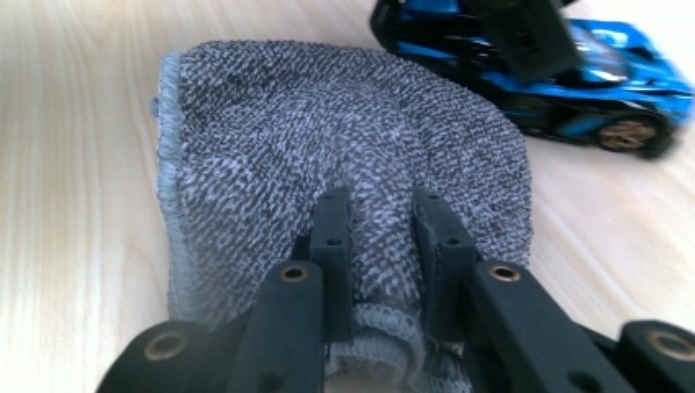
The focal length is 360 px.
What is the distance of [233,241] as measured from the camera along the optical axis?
0.271 ft

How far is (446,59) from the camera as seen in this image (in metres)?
0.16

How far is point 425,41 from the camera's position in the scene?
165mm

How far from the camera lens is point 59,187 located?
0.506 feet

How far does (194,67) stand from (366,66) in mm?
56

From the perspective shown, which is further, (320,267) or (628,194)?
(628,194)

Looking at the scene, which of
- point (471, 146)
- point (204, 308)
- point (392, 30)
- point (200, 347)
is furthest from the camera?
point (392, 30)

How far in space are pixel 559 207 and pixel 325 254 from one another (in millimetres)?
125

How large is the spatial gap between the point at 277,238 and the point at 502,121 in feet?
0.32

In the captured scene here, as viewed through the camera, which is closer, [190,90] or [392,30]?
[190,90]

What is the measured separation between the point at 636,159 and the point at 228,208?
18.0 centimetres

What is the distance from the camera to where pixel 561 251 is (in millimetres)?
139

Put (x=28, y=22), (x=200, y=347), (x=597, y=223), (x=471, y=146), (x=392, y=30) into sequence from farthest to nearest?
(x=28, y=22)
(x=392, y=30)
(x=597, y=223)
(x=471, y=146)
(x=200, y=347)

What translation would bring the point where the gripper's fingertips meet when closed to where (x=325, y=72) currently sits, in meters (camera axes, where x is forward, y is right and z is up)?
(0.006, -0.016, 0.047)

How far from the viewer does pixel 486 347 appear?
2.43 inches

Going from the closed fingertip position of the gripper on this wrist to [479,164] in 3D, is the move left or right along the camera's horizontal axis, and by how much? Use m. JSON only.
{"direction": "right", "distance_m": 0.033}

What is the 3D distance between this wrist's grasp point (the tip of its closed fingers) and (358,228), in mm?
32

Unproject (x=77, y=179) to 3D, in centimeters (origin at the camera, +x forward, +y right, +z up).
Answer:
(15.7, -11.9, 0.7)

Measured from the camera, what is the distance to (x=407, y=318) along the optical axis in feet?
0.23

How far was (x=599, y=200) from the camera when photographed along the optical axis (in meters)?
0.15

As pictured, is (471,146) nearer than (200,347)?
No

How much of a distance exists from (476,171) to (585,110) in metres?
0.08

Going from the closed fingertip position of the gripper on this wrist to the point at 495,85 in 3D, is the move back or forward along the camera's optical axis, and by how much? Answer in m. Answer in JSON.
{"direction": "forward", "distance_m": 0.043}

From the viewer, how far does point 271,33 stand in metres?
0.21

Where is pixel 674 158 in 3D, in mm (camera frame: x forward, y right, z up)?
(163, 150, 17)

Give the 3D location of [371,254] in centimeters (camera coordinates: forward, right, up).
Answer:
(7.6, 0.5, -1.3)

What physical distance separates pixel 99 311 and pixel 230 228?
0.08 metres
